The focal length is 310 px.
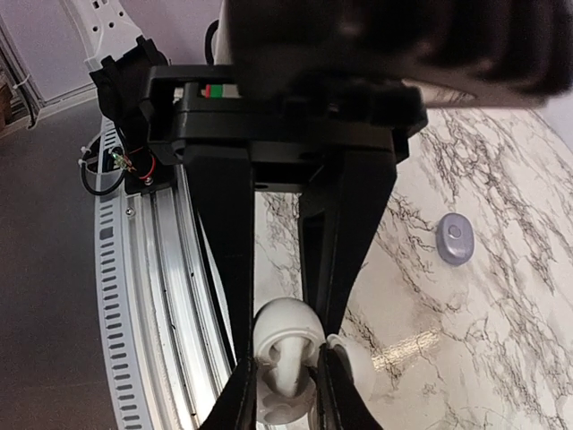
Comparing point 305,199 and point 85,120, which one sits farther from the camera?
point 85,120

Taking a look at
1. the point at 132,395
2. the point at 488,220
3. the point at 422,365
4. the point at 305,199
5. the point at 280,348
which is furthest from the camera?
the point at 488,220

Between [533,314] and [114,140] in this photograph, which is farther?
[114,140]

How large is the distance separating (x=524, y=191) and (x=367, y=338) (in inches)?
13.94

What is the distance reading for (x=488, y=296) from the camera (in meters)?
0.300

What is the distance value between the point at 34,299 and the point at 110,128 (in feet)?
0.921

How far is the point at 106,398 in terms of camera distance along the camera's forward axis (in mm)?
240

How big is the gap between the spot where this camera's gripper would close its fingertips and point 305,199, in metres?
0.073

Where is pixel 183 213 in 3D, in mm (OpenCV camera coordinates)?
(-112, 1, 353)

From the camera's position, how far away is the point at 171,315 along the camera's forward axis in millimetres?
292

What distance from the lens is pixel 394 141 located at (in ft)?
0.369

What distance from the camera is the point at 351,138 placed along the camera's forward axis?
0.301ft

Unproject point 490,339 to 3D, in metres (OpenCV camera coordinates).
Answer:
(0.239, 0.144, 0.274)

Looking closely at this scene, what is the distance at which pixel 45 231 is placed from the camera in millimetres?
334

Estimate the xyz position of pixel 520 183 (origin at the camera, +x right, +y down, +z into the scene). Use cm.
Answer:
(38.8, -4.8, 39.2)

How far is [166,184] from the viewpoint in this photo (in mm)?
365

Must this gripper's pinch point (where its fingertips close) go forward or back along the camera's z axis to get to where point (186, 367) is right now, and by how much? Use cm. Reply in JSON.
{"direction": "forward", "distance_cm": 17.1}

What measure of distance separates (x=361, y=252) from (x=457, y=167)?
391 millimetres

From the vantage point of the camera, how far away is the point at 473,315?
0.951ft

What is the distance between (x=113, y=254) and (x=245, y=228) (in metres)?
0.297

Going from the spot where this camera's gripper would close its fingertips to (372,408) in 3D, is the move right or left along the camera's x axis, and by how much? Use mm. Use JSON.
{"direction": "right", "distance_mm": 87}

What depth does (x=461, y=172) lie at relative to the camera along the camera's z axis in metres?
0.396

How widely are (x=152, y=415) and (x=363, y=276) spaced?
0.258 meters

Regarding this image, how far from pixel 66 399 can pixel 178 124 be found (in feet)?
1.092

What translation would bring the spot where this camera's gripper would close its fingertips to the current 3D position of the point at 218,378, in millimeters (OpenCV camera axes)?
(-59, 105, 167)

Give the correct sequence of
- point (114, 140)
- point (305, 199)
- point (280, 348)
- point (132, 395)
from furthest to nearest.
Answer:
point (114, 140)
point (132, 395)
point (305, 199)
point (280, 348)
